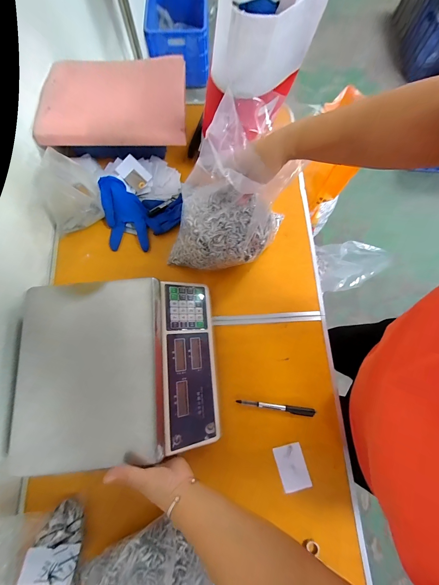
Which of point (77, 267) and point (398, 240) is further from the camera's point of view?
point (398, 240)

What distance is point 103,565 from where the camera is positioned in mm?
355

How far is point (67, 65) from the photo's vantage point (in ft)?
1.817

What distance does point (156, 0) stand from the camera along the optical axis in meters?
1.511

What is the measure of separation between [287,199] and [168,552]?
69.4 centimetres

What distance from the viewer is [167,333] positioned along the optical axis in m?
0.417

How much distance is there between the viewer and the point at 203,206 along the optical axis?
1.420ft

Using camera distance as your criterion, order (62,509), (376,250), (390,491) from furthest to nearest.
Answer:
(376,250) > (62,509) > (390,491)

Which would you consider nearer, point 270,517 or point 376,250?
point 270,517

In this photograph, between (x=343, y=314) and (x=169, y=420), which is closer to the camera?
(x=169, y=420)

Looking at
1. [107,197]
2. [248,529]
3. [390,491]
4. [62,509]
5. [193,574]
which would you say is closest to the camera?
[390,491]

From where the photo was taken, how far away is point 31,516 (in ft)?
1.236

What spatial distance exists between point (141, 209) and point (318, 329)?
0.485 m

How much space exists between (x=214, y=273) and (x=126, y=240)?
0.219 m

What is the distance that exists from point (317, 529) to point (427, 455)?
0.370 m

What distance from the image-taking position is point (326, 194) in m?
0.873

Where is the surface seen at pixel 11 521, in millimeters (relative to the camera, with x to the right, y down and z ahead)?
(-319, 351, 359)

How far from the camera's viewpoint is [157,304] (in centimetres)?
40.7

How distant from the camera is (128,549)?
35.2cm

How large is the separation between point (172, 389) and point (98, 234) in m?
0.392

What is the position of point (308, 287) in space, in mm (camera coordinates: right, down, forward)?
(197, -12, 515)

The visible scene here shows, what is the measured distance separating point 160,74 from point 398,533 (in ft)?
2.785

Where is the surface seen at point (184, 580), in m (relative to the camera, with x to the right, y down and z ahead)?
(-0.051, 0.420, 0.341)
